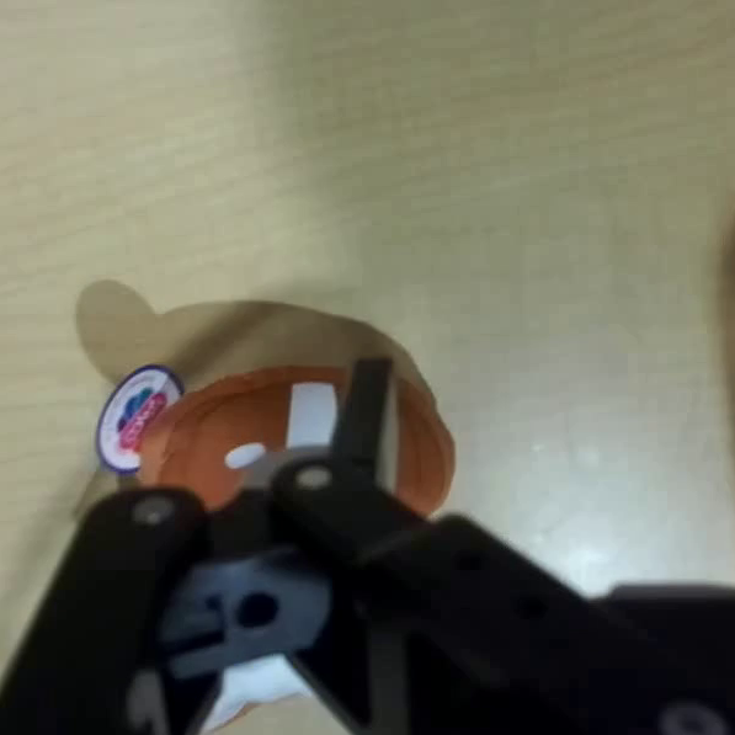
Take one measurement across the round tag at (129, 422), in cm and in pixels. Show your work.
Physical span ≈ 3.7 cm
Edges: (105, 465), (163, 365)
Span in the image = sqrt((163 - 105)^2 + (465 - 365)^2) = 116 px
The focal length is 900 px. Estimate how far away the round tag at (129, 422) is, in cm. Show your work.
Depth = focal length * physical span / span in the image = 900 * 3.7 / 116 = 28.7 cm
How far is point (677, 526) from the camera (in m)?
0.379
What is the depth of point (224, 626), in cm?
11.3
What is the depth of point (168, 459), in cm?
29.9
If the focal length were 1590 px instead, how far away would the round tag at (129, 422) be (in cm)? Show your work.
Depth = focal length * physical span / span in the image = 1590 * 3.7 / 116 = 50.7 cm
